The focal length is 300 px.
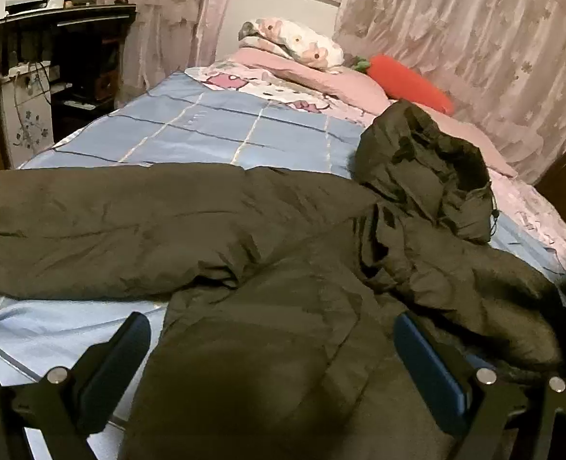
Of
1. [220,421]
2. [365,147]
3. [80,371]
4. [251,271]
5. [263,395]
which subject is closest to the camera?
[80,371]

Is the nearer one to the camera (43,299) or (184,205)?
(43,299)

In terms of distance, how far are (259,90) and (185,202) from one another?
2.246ft

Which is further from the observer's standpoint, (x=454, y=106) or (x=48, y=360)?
(x=454, y=106)

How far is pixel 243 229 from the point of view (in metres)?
0.26

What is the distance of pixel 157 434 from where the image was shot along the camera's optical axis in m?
0.13

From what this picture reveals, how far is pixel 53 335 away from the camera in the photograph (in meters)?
0.17

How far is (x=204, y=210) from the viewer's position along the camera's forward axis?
0.873 ft

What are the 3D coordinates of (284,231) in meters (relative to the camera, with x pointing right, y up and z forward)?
(0.002, -0.002, 0.299)

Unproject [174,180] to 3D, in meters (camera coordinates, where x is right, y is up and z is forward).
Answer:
(-0.117, 0.054, 0.302)

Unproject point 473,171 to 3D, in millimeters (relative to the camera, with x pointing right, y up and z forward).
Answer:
(401, 122, 520)

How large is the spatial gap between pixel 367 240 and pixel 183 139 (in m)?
0.34

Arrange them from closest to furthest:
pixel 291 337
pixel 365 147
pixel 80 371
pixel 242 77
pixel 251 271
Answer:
1. pixel 80 371
2. pixel 291 337
3. pixel 251 271
4. pixel 365 147
5. pixel 242 77

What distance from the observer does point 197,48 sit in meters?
1.25

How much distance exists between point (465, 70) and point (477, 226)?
1237 mm

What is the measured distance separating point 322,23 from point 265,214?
135.1 centimetres

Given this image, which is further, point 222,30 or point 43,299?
point 222,30

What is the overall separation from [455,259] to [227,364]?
0.31 m

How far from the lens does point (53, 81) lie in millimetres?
1106

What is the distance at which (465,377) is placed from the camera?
0.216ft

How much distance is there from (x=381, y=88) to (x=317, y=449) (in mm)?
1300

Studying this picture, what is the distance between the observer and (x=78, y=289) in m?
0.19

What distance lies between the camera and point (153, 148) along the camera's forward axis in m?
0.42
